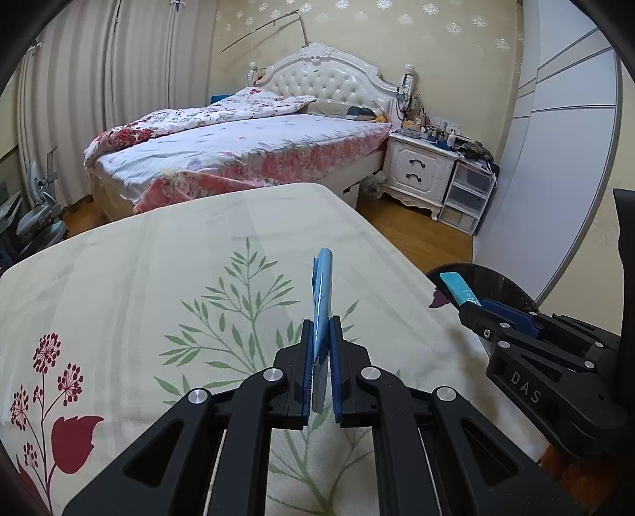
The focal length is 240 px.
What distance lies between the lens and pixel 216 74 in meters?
2.195

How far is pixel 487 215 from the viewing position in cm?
145.2

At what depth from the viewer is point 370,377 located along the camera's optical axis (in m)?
0.075

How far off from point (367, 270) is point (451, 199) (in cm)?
171.7

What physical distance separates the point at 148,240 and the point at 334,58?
2.377 m

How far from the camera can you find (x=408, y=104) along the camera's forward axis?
63.21 inches

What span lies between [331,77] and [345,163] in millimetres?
1334

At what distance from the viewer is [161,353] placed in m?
0.156

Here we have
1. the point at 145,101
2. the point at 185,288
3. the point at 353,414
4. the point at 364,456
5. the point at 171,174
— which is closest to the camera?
the point at 353,414

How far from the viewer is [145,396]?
0.411 ft

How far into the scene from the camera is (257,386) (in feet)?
0.232

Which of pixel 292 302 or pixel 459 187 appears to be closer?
pixel 292 302

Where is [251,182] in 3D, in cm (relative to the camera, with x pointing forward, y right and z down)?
(66.9, -20.4, -24.8)

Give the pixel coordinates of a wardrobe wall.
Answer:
(563, 138)

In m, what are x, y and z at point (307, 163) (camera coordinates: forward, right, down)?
(0.930, -0.055, -0.420)

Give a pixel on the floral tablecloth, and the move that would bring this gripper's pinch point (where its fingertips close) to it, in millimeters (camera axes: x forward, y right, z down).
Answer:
(178, 270), offset (100, -152, -31)

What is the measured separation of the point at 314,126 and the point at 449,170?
39.36 inches

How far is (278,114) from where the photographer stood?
1.521m

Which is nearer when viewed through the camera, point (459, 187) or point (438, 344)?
point (438, 344)

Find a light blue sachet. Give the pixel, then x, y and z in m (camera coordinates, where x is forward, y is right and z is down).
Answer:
(322, 286), at (0.129, 0.001, 0.010)
